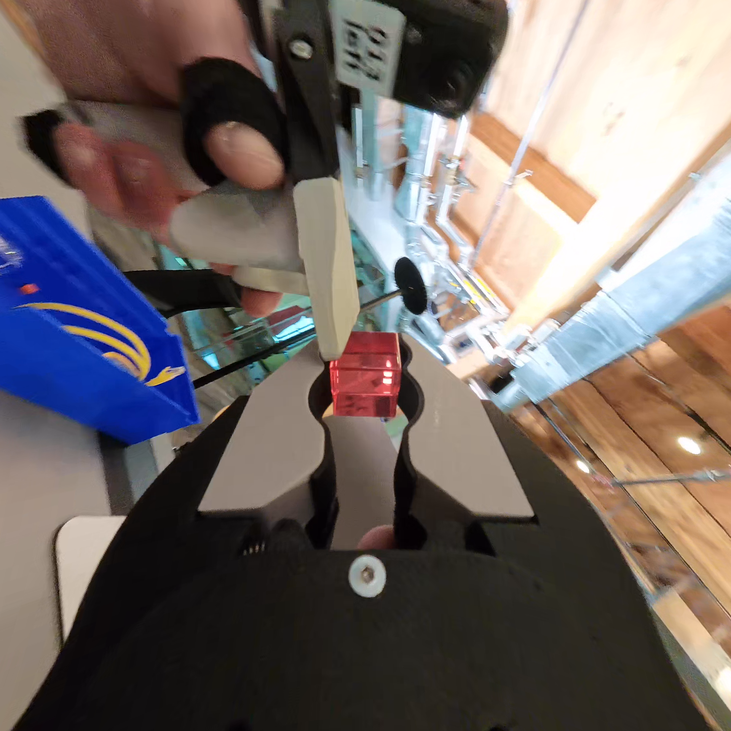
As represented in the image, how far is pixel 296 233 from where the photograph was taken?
99mm

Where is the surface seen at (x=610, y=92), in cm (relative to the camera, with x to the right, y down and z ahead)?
(153.4, -171.1, 192.4)

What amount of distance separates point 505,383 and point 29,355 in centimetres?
385.0

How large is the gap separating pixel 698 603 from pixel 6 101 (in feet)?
17.47

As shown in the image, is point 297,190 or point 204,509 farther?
point 297,190

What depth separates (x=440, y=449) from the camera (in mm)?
77

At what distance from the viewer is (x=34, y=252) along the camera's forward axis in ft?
1.30

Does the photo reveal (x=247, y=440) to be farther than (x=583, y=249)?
No

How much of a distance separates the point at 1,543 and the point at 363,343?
1.220ft

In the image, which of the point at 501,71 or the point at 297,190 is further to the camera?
the point at 501,71

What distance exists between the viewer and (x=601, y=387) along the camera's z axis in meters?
2.92

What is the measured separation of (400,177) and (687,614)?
521.1cm

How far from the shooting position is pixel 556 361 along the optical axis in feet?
7.04

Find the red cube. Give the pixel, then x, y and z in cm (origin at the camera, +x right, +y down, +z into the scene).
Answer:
(364,379), at (0.0, 0.5, 10.6)

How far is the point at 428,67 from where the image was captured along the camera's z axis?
0.14m

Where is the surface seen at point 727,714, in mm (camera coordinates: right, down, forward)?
(2624, 2530, 2226)

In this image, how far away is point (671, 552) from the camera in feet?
9.67

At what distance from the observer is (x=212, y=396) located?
11.368 ft
